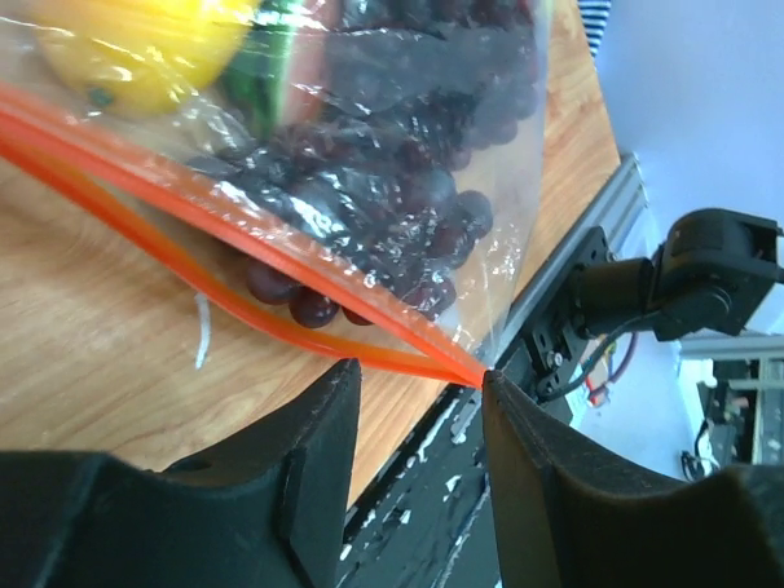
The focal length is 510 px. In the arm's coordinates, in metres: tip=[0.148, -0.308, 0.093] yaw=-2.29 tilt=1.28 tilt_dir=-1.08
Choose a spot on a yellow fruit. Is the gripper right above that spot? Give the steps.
Yellow fruit: pixel (139, 57)
Where the gripper would land: (256, 389)
Error right in the picture ≈ -0.075 m
Error up in the picture ≈ 0.086 m
Picture right, in the arm's axes = (cos(yaw), sin(yaw)) = (cos(-2.29), sin(-2.29)) = (-0.659, -0.752)
Picture up, in the arm's axes = (-sin(yaw), cos(yaw)) = (0.752, -0.659)
Move = error right × picture right + error up × picture up = -0.075 × (-0.659, -0.752) + 0.086 × (0.752, -0.659) = (0.114, 0.000) m
New position = tip + move = (0.148, -0.308) + (0.114, 0.000) = (0.262, -0.308) m
Length of the move = √(0.114² + 0.000²) = 0.114 m
Lined up (within 0.02 m)? 0.114 ≥ 0.02, so no
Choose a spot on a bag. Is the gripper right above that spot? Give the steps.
Bag: pixel (340, 173)
Where the gripper would land: (256, 389)
Error right in the picture ≈ -0.015 m (measured in the arm's xy plane; from this camera angle, the point appears right of the landing spot)
Error up in the picture ≈ 0.068 m
Picture right, in the arm's axes = (cos(yaw), sin(yaw)) = (cos(-2.29), sin(-2.29)) = (-0.659, -0.752)
Picture up, in the arm's axes = (-sin(yaw), cos(yaw)) = (0.752, -0.659)
Move = error right × picture right + error up × picture up = -0.015 × (-0.659, -0.752) + 0.068 × (0.752, -0.659) = (0.061, -0.034) m
New position = tip + move = (0.148, -0.308) + (0.061, -0.034) = (0.209, -0.342) m
Length of the move = √(0.061² + (-0.034)²) = 0.070 m
Lined up (within 0.02 m)? 0.070 ≥ 0.02, so no
